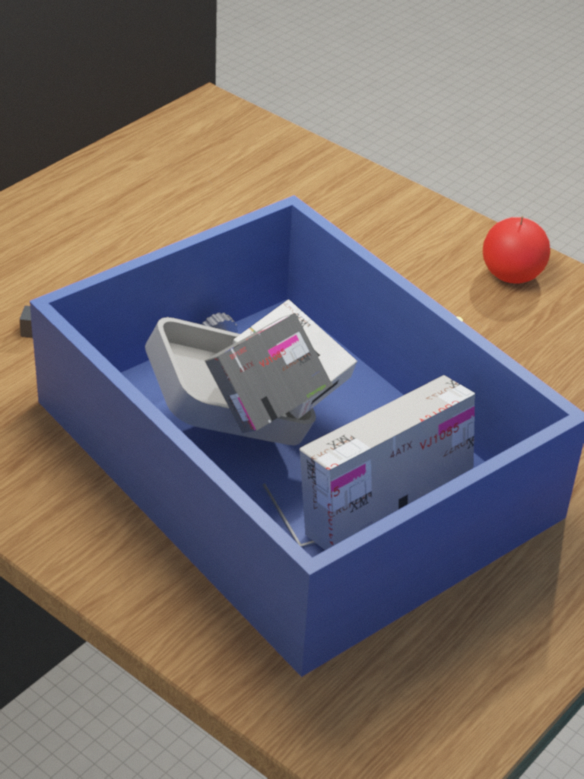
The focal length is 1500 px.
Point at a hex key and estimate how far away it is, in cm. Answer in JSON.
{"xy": [285, 519], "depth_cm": 130.2}
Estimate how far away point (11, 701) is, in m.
2.19
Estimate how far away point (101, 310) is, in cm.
138.0
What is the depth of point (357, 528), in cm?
127.1
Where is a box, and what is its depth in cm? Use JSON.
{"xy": [268, 373], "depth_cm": 126.2}
